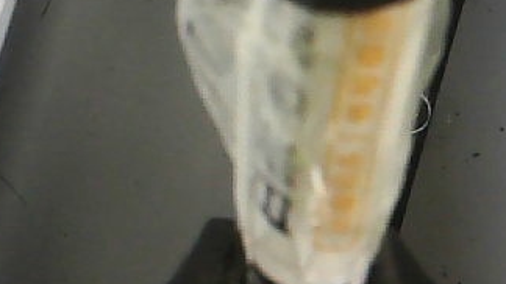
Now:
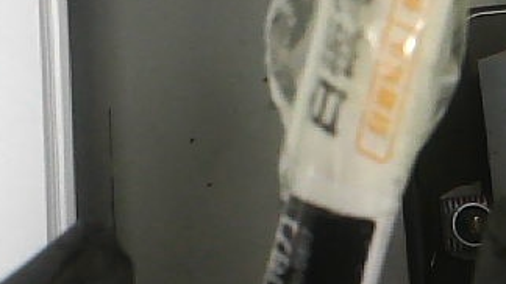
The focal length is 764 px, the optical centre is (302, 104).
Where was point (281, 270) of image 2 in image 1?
moved
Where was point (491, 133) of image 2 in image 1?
[461, 30]
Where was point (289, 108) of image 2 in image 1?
moved
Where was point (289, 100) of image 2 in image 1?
moved
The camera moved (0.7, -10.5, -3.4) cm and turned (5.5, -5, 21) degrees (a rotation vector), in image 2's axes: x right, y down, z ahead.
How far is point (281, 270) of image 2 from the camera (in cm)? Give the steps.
Match in image 1: it moved, so can't triangulate
Depth ≈ 10.0 cm
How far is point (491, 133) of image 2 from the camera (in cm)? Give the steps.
Match in image 1: (461, 30)
Lens distortion: small
With the camera's turn undone = (461, 30) rotated by (-5.5, 5, -21) degrees = (504, 36)
Shift in y = 36 - 133 = -97 px
Pixels from centre = 36 - 104 = -68 px
Depth = (focal length · move down - pixels from centre · move ahead) / shift = (764 · (-10.5) - (-68) · (-3.4)) / (-97) = (-8022 - 231.2) / (-97) = -8253.2 / (-97) = 85.1 cm
